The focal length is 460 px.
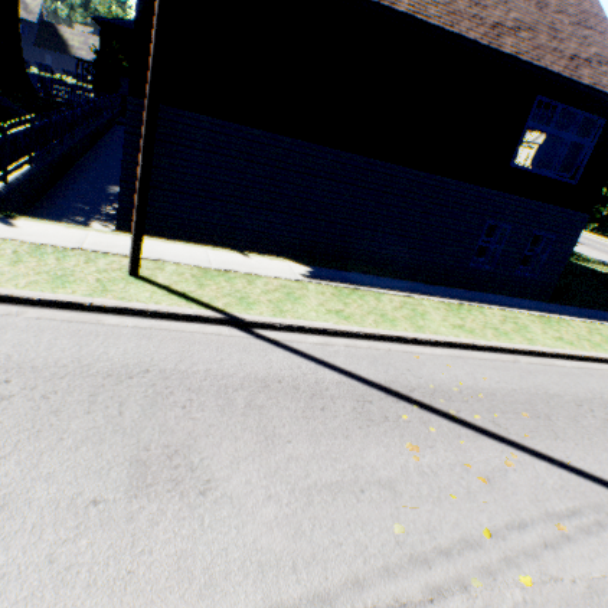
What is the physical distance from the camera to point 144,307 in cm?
645

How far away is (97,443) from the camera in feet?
13.2

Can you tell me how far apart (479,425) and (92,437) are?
4.56 meters

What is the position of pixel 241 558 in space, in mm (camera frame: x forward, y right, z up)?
(3306, -457, -1863)

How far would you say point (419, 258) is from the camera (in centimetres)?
1506

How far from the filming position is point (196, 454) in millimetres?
4178

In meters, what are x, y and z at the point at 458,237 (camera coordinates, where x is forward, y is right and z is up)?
(15.13, 5.06, 2.15)

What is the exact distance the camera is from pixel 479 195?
14.7 metres

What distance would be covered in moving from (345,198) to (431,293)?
14.0 ft

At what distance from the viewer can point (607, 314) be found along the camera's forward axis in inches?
528

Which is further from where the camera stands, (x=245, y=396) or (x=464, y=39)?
(x=464, y=39)

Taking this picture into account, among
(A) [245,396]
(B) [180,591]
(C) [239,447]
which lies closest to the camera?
(B) [180,591]

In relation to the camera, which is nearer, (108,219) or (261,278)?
(261,278)

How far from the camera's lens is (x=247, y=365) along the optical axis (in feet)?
19.4

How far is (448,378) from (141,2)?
10222 mm

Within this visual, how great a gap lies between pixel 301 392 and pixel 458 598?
9.01 feet

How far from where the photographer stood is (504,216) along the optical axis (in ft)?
50.2

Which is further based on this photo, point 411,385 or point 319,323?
point 319,323

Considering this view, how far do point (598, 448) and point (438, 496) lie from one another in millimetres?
3129

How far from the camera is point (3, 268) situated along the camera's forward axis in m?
6.49

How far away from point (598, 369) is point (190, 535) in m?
8.86

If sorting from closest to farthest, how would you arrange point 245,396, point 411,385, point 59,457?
point 59,457 → point 245,396 → point 411,385

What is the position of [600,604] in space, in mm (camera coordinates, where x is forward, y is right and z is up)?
(3700, 2433, -2476)
